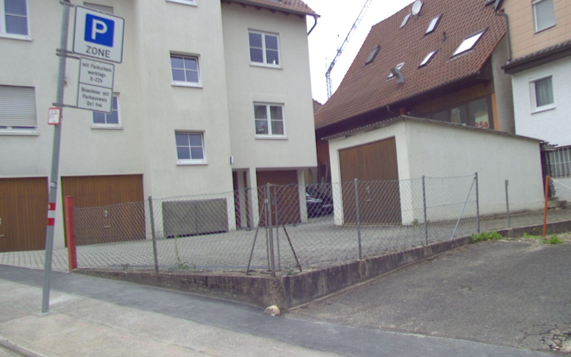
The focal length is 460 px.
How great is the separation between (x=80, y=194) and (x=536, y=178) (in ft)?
44.9

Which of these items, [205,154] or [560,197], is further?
[205,154]

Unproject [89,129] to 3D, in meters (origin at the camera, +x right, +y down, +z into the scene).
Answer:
(-6.12, -1.48, 14.84)

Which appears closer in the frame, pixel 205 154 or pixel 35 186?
pixel 35 186

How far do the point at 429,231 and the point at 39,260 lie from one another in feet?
25.3

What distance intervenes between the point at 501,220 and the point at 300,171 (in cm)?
1113

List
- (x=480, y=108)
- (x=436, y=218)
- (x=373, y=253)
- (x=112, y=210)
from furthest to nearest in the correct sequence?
(x=480, y=108) → (x=112, y=210) → (x=436, y=218) → (x=373, y=253)

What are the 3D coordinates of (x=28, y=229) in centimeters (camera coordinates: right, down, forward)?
(-755, 145, 1394)

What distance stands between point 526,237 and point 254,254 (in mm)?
4584

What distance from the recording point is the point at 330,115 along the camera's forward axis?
25.8m

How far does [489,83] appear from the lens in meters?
17.3

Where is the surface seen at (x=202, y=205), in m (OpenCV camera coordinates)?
(-2.73, 0.88, 15.47)

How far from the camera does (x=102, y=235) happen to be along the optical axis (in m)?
14.9

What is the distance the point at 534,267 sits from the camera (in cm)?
555

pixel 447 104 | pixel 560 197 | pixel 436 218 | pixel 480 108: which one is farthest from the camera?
pixel 447 104

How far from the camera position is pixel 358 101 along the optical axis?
78.2 feet

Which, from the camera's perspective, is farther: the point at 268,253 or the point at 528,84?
the point at 528,84

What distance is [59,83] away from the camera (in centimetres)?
1455

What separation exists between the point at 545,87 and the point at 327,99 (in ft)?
50.4

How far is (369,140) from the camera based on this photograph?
12.0 m

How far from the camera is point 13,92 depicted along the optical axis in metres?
14.0

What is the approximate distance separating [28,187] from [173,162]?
4.22m

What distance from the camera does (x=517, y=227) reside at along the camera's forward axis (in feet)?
27.8
